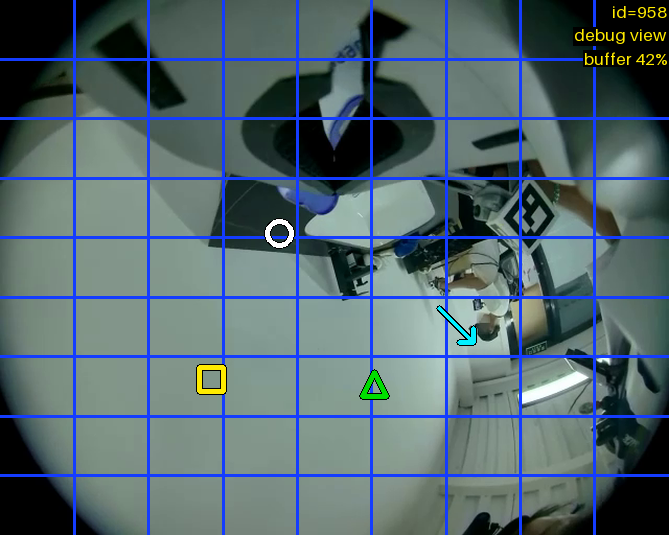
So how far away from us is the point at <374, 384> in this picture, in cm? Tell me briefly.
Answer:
About 52.3 cm.
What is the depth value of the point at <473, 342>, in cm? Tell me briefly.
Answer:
Approximately 157.8 cm.
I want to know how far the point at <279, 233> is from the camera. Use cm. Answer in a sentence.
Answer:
It's roughly 35.1 cm from the lens.
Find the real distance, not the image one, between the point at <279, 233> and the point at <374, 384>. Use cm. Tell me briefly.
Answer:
~62.3 cm
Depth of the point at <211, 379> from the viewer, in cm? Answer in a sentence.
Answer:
That's 21.7 cm.
